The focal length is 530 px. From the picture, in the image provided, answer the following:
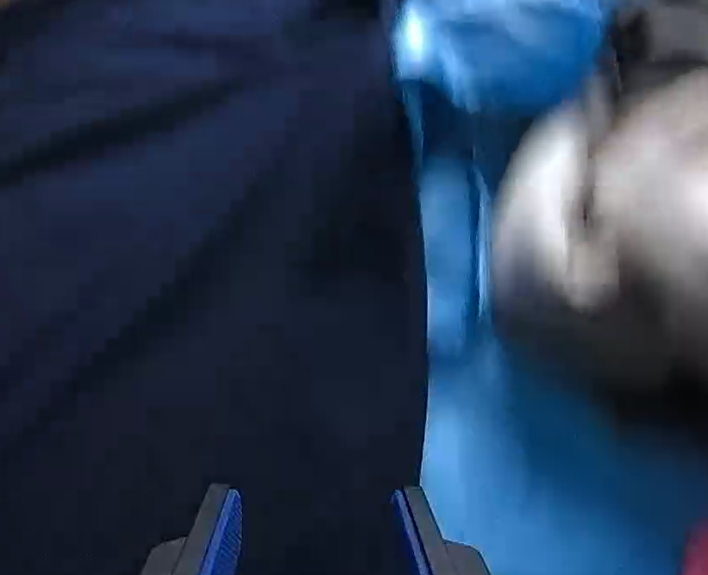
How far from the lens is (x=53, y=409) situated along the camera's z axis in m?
0.180

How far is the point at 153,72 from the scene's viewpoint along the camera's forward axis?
29.1 centimetres

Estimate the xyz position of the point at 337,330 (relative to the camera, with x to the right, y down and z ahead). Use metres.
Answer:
(-0.006, 0.015, 0.192)

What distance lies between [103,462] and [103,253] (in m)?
0.095

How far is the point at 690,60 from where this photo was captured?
0.497 feet

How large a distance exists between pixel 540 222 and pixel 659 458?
0.286 feet

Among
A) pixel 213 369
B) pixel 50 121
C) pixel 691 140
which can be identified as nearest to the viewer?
pixel 691 140

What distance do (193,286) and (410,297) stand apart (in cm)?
8.5

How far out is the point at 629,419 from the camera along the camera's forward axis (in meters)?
0.161

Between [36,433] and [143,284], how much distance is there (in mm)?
75

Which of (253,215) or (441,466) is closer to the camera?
(441,466)

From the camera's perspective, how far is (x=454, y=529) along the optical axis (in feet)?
0.487

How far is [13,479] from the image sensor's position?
165 millimetres

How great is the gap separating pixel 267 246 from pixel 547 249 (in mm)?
110

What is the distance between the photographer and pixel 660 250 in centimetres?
13.0

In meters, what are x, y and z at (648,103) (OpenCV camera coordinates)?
(0.101, -0.067, 0.158)

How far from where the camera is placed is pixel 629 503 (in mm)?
147

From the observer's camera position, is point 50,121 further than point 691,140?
Yes

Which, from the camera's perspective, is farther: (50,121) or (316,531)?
(50,121)

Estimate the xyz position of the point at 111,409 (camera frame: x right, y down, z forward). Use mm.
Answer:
(-89, 43, 180)

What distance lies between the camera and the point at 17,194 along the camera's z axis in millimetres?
245

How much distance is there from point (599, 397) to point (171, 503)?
0.149 metres

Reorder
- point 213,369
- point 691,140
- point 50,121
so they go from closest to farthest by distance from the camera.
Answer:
point 691,140, point 213,369, point 50,121
